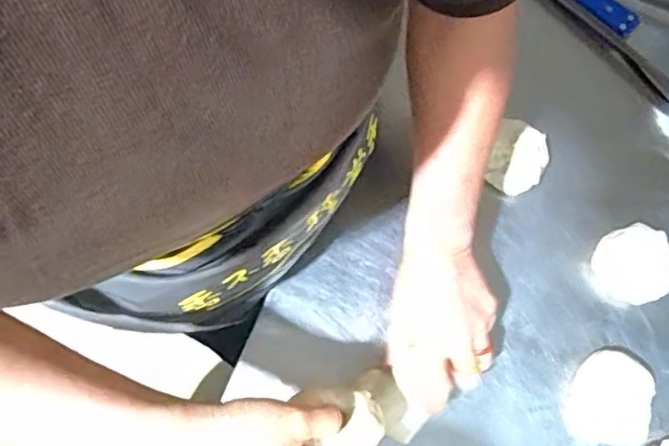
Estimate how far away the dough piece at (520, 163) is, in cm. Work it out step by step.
Edge pixels: (529, 124), (506, 197)
Physical size ≈ 7.3 cm
Size in pixels = √((529 − 506)² + (197 − 124)²) = 77 px
Focal length ≈ 590 px
Distance from the camera = focal length × physical size / size in pixels = 590 × 7.3 / 77 = 55.9 cm
